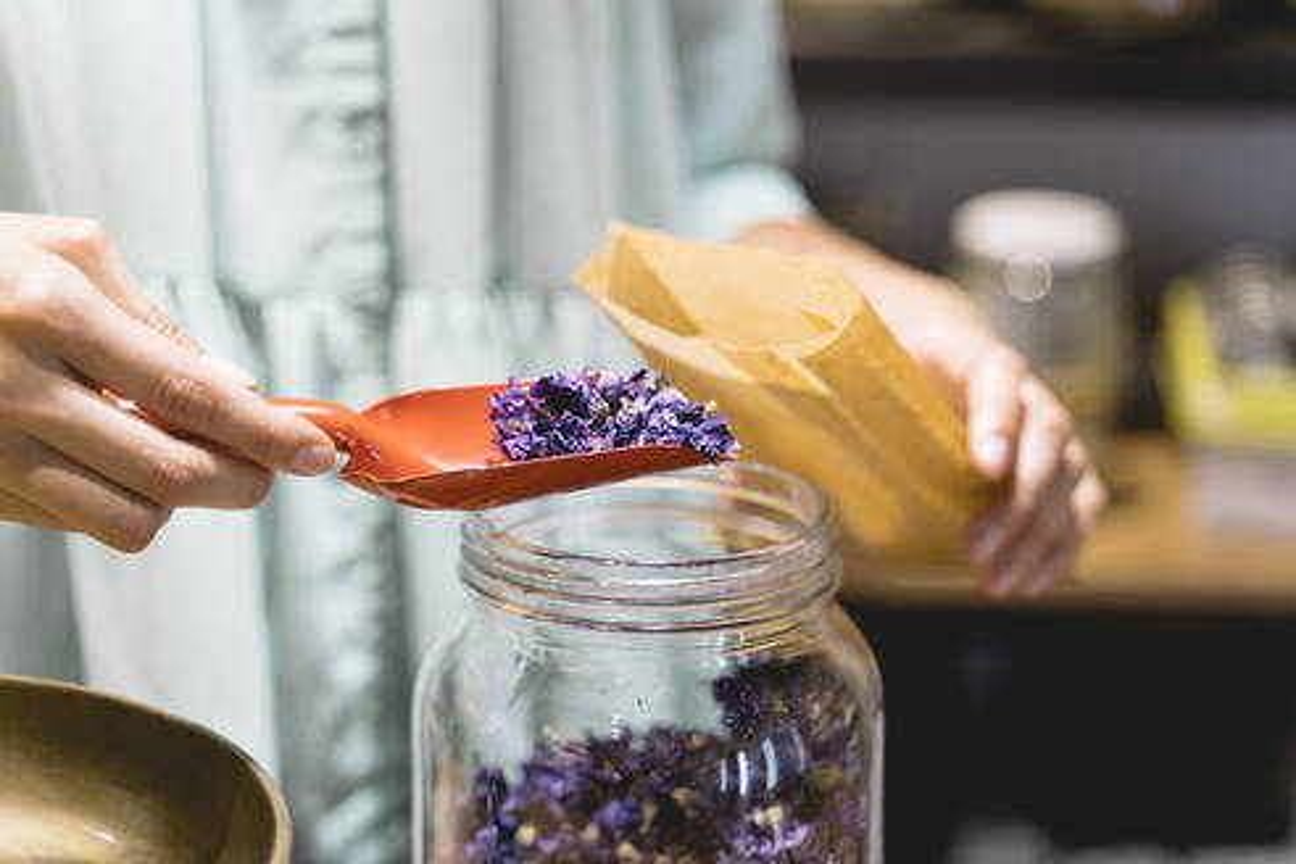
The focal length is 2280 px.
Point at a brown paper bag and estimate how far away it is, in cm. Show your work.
Position in the image: (799, 378)
Edge pixels: (615, 230), (968, 514)
Span in the image = sqrt((968 - 615)**2 + (514 - 230)**2) = 453 px
Physical span ~ 14.7 cm
Depth = focal length * physical span / span in the image = 2280 * 14.7 / 453 = 74.0 cm
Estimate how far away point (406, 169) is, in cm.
86.9
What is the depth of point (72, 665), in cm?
86.2
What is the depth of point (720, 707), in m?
0.699
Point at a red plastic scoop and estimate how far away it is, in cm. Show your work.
Position in the image: (462, 454)
Edge pixels: (272, 401), (704, 459)
Span in the image = sqrt((704 - 272)**2 + (459 - 401)**2) = 436 px
Physical span ~ 12.9 cm
Depth = focal length * physical span / span in the image = 2280 * 12.9 / 436 = 67.5 cm
